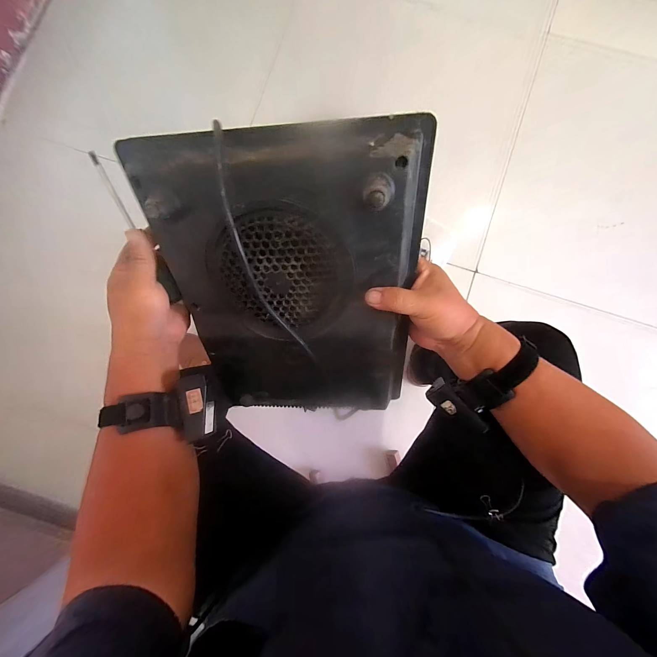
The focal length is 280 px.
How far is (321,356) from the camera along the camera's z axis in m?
0.332

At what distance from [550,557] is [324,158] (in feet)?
1.608

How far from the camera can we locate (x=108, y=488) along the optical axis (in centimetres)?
25.9

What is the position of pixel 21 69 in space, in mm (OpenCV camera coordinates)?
(-972, -820, 882)

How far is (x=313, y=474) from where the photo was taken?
0.788m

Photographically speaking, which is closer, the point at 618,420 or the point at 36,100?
the point at 618,420

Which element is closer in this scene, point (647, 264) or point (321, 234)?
point (321, 234)

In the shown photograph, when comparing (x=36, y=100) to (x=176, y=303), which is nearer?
(x=176, y=303)

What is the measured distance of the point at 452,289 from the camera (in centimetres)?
29.6

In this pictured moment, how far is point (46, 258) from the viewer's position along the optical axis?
44.40 inches

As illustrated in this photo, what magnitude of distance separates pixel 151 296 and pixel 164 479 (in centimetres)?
18.6

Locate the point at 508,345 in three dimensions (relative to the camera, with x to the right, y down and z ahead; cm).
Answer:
(18.3, 1.8, 28.2)

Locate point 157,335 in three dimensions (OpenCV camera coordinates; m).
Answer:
(-0.187, 0.008, 0.305)

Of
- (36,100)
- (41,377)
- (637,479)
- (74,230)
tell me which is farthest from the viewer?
(41,377)

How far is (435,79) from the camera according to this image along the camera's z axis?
944 millimetres

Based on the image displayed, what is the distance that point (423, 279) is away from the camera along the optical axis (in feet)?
0.981

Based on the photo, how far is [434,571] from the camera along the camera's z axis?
0.226m

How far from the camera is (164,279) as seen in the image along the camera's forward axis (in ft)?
1.043

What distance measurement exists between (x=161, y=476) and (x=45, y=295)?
56.94 inches

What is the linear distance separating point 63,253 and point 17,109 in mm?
484

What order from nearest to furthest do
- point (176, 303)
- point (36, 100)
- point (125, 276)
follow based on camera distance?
point (125, 276), point (176, 303), point (36, 100)

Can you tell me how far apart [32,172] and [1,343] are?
0.670 meters

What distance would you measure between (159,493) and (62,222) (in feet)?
4.297
